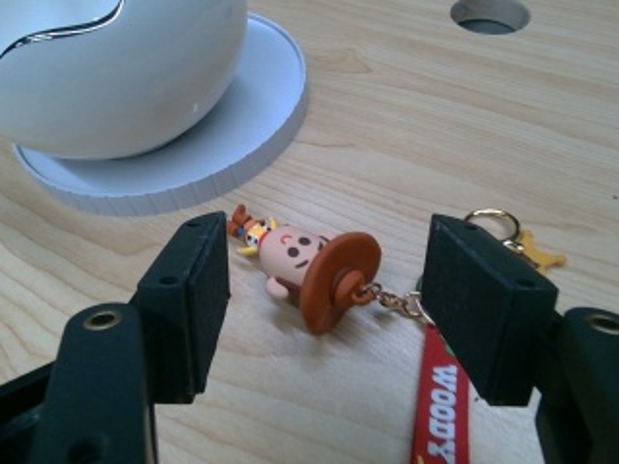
* **viewer distance to pixel (x=254, y=238) (cm):** 18
* **camera depth of the keychain at (x=310, y=265) (cm):** 14
* **farthest of pixel (x=296, y=22) and the holder at (x=107, y=78):** pixel (x=296, y=22)
* **pixel (x=293, y=78)–pixel (x=296, y=22) distance (cm):** 8
* **pixel (x=536, y=202) distance to camera (cm):** 19
* **measured depth of pixel (x=608, y=124) (cm):** 22
* **d(the holder at (x=107, y=78), the keychain at (x=310, y=265)) (cm):** 10
* **camera-to-pixel (x=293, y=78) distance (cm):** 23
